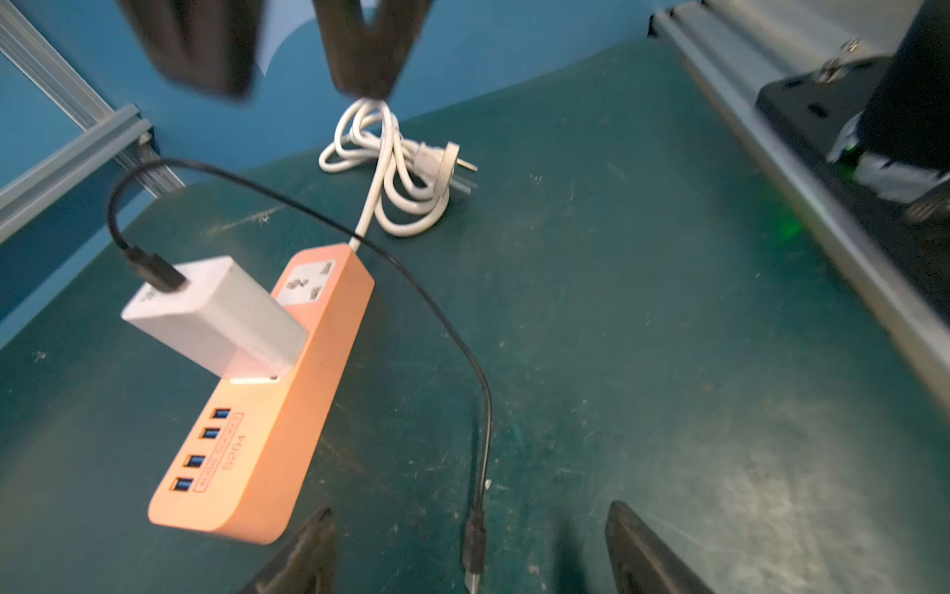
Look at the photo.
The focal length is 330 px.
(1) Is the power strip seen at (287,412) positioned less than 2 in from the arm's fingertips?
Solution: no
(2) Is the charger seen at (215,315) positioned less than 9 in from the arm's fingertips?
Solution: yes
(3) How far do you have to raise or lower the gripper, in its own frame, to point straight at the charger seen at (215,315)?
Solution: up by 1.2 in
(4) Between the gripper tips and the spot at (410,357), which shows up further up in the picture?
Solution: the spot at (410,357)
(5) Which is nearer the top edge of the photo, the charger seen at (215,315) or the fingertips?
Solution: the charger seen at (215,315)
